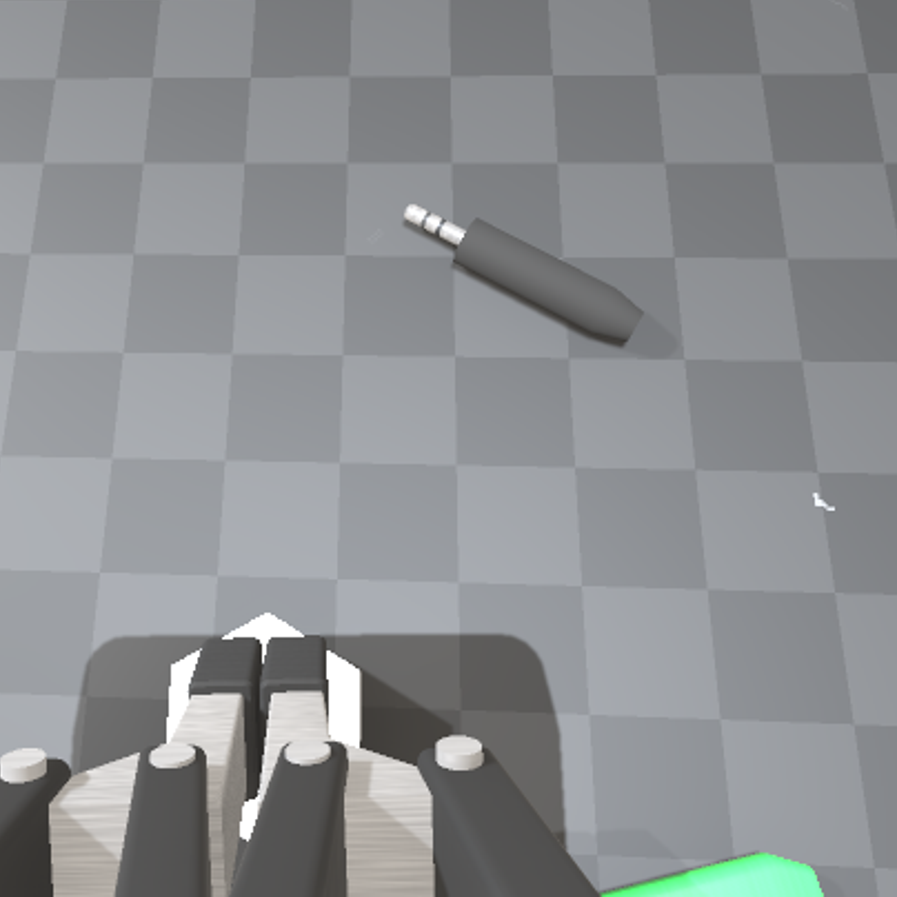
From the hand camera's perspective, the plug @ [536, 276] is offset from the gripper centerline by 5.8 centimetres up.
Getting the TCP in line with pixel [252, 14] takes 0.9 centimetres left and 12.1 centimetres up.
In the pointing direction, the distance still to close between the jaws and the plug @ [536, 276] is 6.8 centimetres.
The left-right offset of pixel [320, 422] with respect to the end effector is 0.7 centimetres right.
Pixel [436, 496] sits 6.9 centimetres from the gripper's fingertips.
